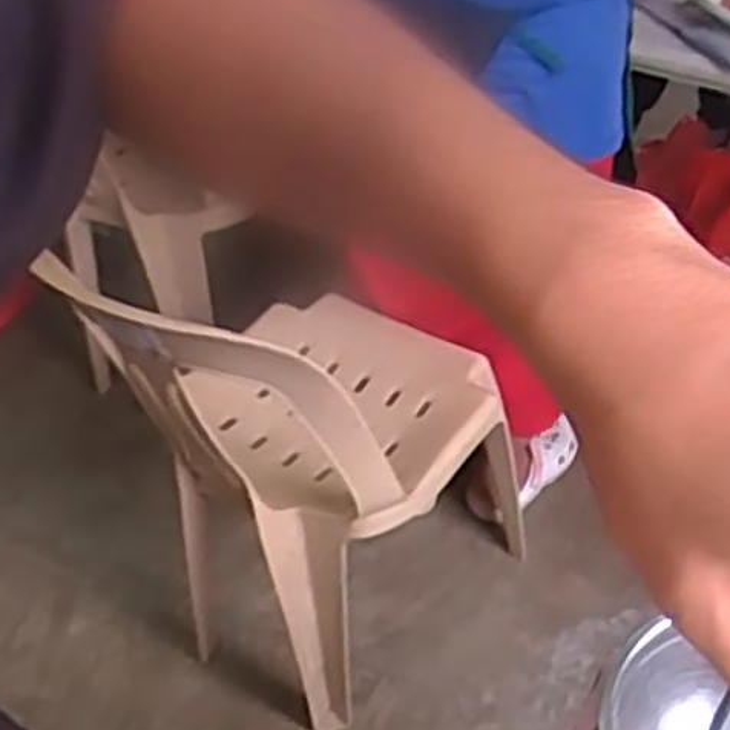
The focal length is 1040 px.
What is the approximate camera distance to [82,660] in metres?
1.563

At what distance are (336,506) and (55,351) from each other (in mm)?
1032

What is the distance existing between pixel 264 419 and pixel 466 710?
525 mm

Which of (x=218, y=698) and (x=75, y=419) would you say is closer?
(x=218, y=698)

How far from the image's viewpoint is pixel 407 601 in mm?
1627

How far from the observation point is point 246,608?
62.41 inches

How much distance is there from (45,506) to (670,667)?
1312mm

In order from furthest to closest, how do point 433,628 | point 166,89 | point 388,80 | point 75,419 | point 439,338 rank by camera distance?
point 75,419 → point 433,628 → point 439,338 → point 166,89 → point 388,80

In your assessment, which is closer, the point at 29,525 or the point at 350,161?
the point at 350,161

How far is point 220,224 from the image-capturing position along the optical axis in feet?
5.379

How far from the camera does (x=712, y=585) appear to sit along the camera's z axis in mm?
223

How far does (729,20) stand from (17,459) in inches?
52.64

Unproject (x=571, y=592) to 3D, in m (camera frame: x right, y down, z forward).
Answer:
(0.333, 0.369, 1.637)

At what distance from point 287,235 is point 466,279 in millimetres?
1336

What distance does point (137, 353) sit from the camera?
3.443 feet

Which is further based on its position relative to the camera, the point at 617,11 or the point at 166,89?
the point at 617,11

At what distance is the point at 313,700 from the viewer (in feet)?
4.781

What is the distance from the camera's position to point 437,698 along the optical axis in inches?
59.18

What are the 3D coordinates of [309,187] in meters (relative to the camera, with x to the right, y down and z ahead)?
(-0.016, -0.051, 0.314)

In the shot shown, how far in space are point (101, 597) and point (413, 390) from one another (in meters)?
0.615

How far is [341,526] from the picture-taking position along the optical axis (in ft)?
4.021

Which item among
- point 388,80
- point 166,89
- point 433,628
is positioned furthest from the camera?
point 433,628

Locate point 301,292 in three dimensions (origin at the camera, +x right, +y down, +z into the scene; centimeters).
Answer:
(-9.2, -10.7, 159.8)
